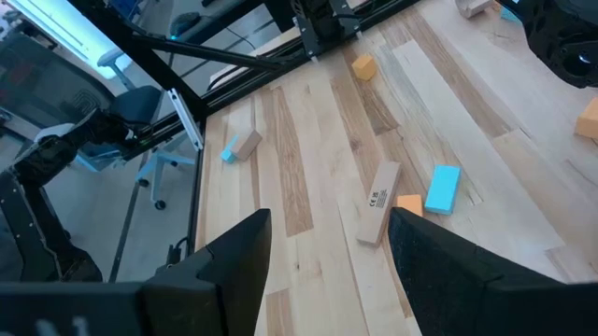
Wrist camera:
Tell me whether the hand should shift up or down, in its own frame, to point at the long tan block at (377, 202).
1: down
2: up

1

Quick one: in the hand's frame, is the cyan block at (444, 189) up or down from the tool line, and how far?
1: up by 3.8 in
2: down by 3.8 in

2

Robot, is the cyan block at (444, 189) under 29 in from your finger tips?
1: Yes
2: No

1

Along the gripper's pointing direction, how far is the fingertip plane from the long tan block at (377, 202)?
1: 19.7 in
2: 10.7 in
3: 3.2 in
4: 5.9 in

2

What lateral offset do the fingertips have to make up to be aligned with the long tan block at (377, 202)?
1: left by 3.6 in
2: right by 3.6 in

2

